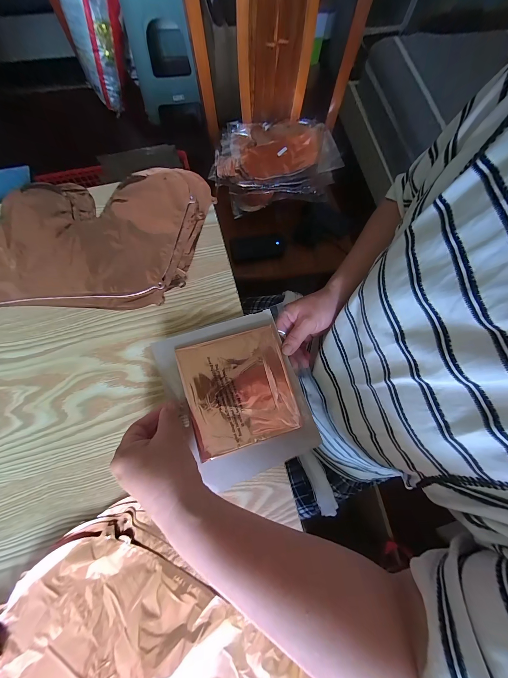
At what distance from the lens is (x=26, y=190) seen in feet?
1.276

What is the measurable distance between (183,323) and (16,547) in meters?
0.312

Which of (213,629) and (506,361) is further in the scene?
(213,629)

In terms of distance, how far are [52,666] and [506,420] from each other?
473mm

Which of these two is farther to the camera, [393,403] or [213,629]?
[213,629]

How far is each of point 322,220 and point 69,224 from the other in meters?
0.654

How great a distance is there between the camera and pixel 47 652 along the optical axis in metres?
0.258

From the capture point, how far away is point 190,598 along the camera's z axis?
271 millimetres

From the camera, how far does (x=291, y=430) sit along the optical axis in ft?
1.009

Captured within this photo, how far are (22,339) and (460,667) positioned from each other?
510 millimetres

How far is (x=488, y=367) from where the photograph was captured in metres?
0.159

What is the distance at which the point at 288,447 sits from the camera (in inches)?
12.04

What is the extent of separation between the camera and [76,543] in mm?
274

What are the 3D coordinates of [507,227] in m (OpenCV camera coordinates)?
(0.168, -0.073, 0.158)

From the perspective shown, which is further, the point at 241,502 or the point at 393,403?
the point at 241,502

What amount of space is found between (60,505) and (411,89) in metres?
2.206

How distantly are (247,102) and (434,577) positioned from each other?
104.2cm

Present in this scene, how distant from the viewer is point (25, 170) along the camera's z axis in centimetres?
43.3

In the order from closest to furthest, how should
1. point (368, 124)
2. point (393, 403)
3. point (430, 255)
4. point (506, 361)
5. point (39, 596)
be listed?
point (506, 361) < point (430, 255) < point (393, 403) < point (39, 596) < point (368, 124)

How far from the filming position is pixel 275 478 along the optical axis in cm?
30.2

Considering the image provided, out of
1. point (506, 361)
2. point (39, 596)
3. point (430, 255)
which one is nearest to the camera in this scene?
point (506, 361)

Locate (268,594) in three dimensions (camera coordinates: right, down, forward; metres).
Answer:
(0.011, 0.183, 0.177)

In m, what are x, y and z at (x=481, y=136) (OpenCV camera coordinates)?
(0.175, -0.155, 0.184)
